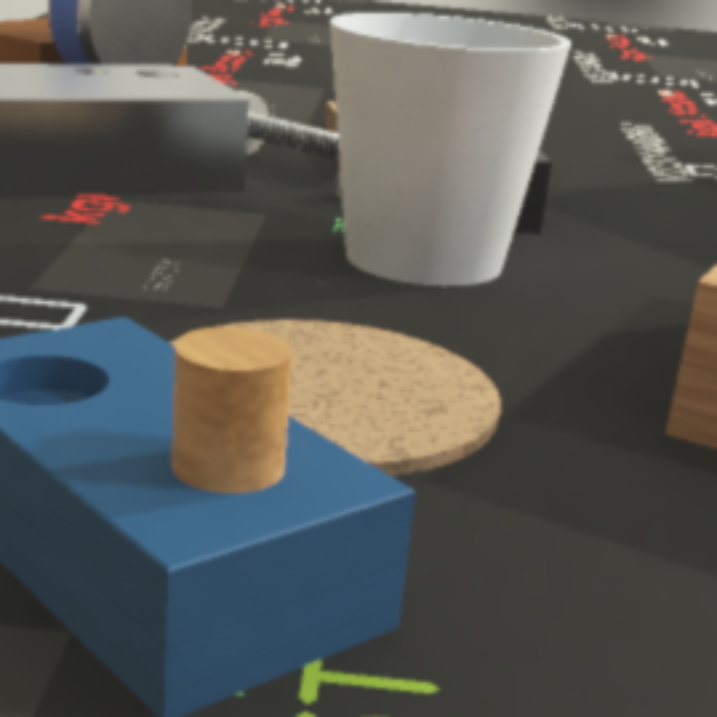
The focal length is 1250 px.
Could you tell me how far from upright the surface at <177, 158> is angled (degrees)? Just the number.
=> 0
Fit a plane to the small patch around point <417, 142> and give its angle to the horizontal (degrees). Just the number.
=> 81
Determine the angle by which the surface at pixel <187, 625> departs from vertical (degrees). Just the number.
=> 0
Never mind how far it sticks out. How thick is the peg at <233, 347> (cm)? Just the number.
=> 2
